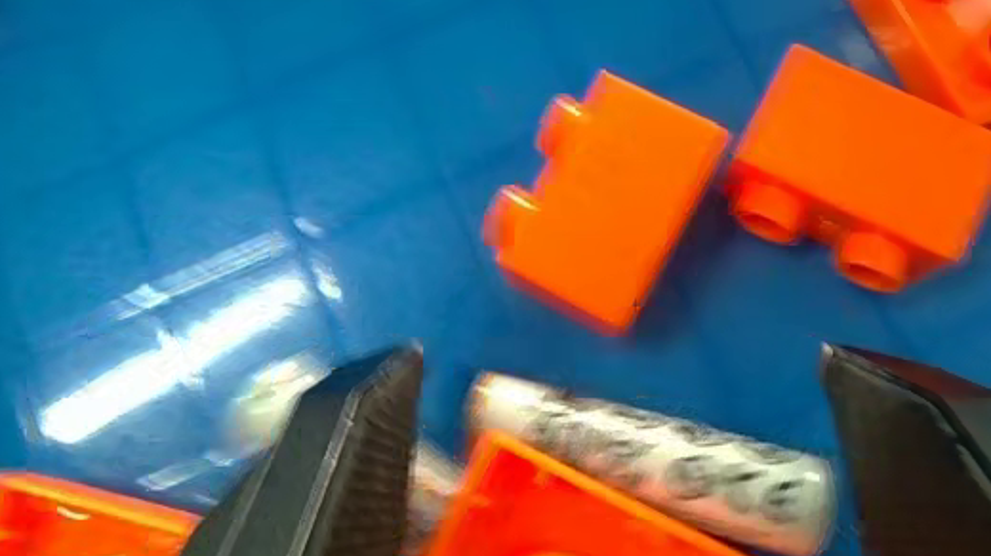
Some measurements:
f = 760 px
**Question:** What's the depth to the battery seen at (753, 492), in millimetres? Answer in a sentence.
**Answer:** Along the camera's viewing axis, the battery seen at (753, 492) is 106 millimetres out.

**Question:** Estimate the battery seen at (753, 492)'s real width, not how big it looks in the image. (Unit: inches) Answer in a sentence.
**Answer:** From the image, the width of the battery seen at (753, 492) is estimated at 0.5 inches.

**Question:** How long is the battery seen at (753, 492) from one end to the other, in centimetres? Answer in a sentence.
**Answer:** The longest measurement of the battery seen at (753, 492) is around 5.5 centimetres.

